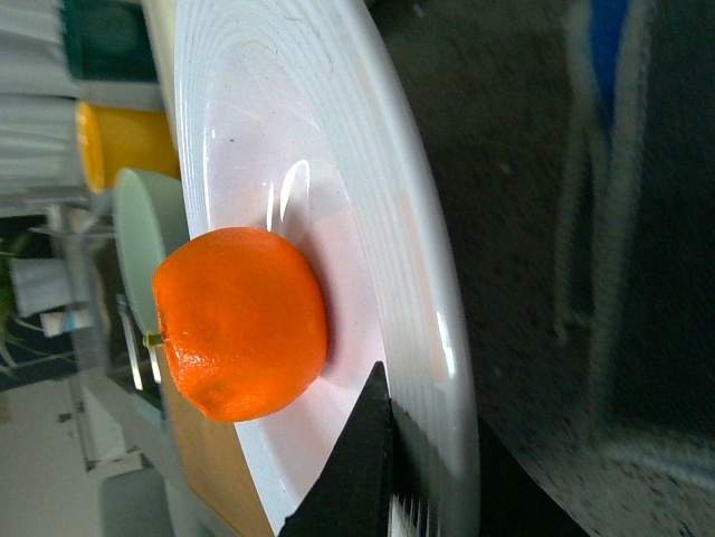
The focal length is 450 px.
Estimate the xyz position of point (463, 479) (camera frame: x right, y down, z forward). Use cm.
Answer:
(1.5, 2.9, 6.3)

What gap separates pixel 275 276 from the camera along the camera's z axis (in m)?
0.155

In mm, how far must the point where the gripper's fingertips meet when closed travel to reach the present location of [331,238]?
66

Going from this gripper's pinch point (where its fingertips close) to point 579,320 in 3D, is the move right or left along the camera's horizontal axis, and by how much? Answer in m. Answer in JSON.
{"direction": "right", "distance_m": 0.059}

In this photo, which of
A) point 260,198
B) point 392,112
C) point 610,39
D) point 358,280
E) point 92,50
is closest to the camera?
point 392,112

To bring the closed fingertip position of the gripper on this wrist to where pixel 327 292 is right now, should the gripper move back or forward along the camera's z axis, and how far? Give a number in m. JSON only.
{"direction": "forward", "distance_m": 0.064}

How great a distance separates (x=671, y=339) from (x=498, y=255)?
0.060 m

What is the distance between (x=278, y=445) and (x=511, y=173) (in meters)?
0.149

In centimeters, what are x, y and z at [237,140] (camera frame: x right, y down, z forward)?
(-5.0, -5.5, 18.2)

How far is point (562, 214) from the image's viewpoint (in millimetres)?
134

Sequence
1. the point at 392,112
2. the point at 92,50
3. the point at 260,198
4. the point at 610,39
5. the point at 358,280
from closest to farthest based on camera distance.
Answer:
the point at 392,112 → the point at 610,39 → the point at 358,280 → the point at 260,198 → the point at 92,50

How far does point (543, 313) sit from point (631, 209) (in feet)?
0.147

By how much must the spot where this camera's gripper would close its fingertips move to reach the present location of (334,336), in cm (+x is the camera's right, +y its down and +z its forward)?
(-1.6, 0.1, 6.5)

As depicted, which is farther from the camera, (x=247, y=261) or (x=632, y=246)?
(x=247, y=261)

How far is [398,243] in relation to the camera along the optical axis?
2.63 inches

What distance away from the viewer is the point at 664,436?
4.67 inches

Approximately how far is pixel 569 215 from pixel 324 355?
9.6 centimetres

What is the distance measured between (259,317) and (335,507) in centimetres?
9.3

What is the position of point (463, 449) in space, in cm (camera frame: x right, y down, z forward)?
(1.5, 2.5, 6.3)

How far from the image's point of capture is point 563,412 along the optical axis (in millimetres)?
145

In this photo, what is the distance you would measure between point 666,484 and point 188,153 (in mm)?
222

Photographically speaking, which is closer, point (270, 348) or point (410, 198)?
point (410, 198)

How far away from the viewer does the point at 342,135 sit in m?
0.074

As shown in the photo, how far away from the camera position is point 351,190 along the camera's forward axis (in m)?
0.076

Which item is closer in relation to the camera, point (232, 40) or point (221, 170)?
point (232, 40)

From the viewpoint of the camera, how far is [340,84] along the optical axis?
69mm

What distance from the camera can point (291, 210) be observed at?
175mm
